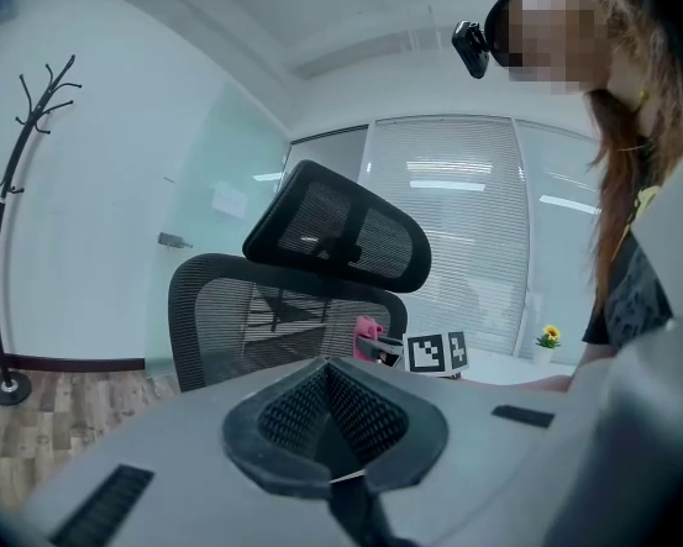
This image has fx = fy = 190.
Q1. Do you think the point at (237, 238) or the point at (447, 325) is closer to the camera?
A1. the point at (447, 325)

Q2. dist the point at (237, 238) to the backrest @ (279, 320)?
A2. 135.0 centimetres

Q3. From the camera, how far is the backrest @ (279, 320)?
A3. 33.0 centimetres

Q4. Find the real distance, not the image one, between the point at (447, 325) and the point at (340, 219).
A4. 99.3 centimetres

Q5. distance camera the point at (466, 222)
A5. 100.2 centimetres

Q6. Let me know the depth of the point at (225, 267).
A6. 25.8 centimetres

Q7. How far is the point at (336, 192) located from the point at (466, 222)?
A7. 106.3 centimetres

